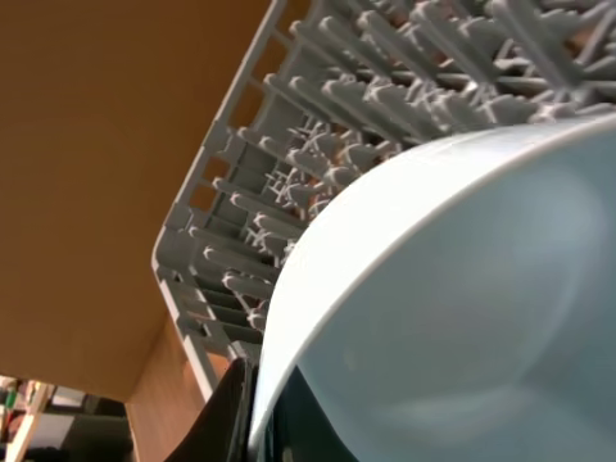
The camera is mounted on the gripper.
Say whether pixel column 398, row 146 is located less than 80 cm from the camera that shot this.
yes
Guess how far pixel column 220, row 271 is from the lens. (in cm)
around 45.6 cm
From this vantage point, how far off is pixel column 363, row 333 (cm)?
around 12.2 cm
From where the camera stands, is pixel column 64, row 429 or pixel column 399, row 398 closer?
pixel column 399, row 398
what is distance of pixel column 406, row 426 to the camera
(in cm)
around 13.2 cm
